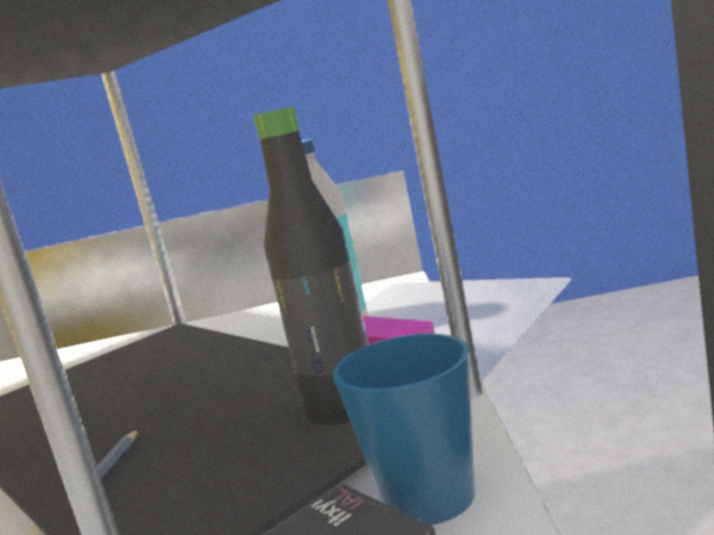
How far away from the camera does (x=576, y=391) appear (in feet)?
7.762

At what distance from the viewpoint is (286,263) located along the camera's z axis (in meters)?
0.495

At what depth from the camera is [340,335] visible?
50.8 cm

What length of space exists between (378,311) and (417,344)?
357 millimetres

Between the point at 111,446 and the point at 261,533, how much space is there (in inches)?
8.35

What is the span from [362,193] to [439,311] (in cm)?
35.5

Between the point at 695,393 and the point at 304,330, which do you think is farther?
the point at 695,393

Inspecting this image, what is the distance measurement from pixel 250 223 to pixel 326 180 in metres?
0.360

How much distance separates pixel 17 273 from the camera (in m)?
0.313

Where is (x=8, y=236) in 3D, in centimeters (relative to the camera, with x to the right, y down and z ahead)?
(-15.3, -1.4, 31.1)

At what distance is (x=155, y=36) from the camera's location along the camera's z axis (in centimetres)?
60.7

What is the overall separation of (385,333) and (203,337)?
268 mm

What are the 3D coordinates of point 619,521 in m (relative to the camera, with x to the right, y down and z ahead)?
(0.631, 0.611, 1.683)

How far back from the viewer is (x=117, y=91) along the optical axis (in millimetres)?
823

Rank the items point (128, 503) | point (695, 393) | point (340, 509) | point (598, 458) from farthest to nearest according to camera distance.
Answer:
point (695, 393), point (598, 458), point (128, 503), point (340, 509)

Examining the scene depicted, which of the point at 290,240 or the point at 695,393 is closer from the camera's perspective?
the point at 290,240

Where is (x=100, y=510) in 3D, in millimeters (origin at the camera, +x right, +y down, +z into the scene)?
(-124, 118, 343)

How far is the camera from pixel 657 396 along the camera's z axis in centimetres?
221.9

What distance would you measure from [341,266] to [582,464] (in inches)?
65.74

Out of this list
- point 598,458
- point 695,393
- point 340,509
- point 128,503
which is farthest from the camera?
point 695,393

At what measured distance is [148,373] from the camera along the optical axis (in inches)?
28.67

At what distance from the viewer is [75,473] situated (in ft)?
1.099
